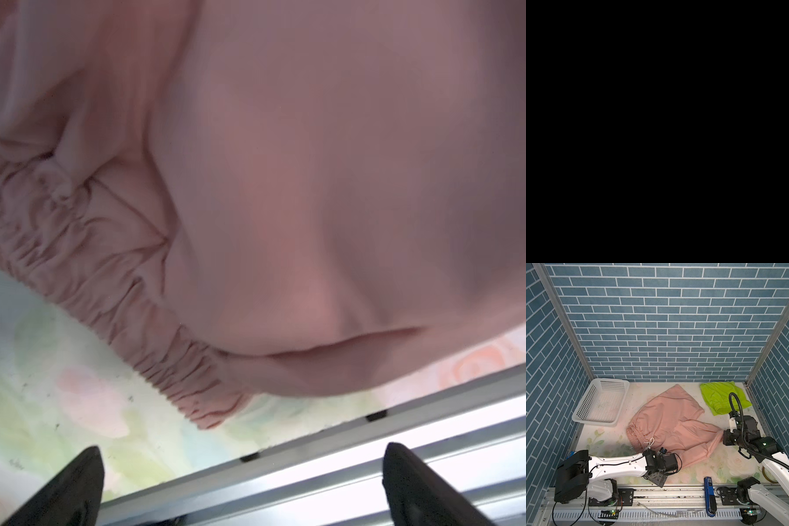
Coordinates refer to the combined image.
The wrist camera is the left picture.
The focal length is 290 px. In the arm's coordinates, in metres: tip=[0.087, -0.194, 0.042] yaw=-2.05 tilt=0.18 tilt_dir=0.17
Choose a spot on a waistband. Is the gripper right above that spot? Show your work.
Waistband: at (188, 377)
Where the gripper would land: (245, 407)
Offset right in the image: about -0.019 m
Offset up in the image: about 0.016 m
Image right, in the arm's axes = (cos(yaw), sin(yaw)) = (cos(-2.05), sin(-2.05)) = (-0.461, -0.887)
Image up, in the arm's axes = (-sin(yaw), cos(yaw)) = (0.887, -0.461)
Move = offset right * image right + offset up * image up = -0.019 * (-0.461, -0.887) + 0.016 * (0.887, -0.461) = (0.023, 0.009) m
Goal = tip + move = (0.087, -0.194) + (0.023, 0.009) = (0.110, -0.185) m
Length of the move = sqrt(0.023^2 + 0.009^2) = 0.025 m
Lined up (within 0.02 m)? 0.025 >= 0.02, so no
